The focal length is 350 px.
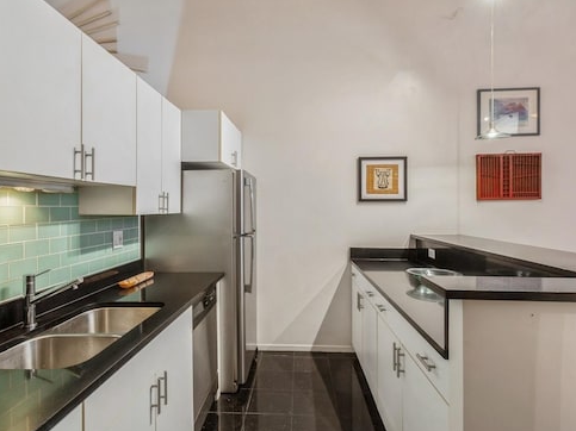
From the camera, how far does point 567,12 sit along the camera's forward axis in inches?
126

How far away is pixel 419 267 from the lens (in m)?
2.92

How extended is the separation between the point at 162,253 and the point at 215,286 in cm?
51

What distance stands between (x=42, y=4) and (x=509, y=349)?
6.44 ft

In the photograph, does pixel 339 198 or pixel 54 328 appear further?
pixel 339 198

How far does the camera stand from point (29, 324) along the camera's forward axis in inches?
57.0

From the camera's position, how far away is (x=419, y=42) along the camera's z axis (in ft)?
10.6

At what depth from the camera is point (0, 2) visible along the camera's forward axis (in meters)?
1.00

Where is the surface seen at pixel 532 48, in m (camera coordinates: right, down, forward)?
(2.21, -1.52, 3.23)

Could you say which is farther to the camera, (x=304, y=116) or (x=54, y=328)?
(x=304, y=116)

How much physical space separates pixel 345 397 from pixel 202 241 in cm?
153

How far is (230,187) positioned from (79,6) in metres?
1.62

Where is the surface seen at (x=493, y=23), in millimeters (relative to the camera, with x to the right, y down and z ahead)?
(1862, -1759, 3224)

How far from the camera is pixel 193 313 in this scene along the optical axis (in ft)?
6.65

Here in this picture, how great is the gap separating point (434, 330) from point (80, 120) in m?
1.61

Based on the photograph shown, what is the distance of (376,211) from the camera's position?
3.34 m

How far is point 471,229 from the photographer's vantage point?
10.8 feet

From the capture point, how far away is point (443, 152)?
10.8ft

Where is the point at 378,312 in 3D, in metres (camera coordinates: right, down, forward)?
(0.56, 0.60, 2.22)

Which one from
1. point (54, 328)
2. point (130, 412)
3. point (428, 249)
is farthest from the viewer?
point (428, 249)

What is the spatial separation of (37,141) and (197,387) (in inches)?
63.2

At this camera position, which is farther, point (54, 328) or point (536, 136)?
point (536, 136)

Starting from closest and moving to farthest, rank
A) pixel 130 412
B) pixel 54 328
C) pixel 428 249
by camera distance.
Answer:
pixel 130 412 < pixel 54 328 < pixel 428 249
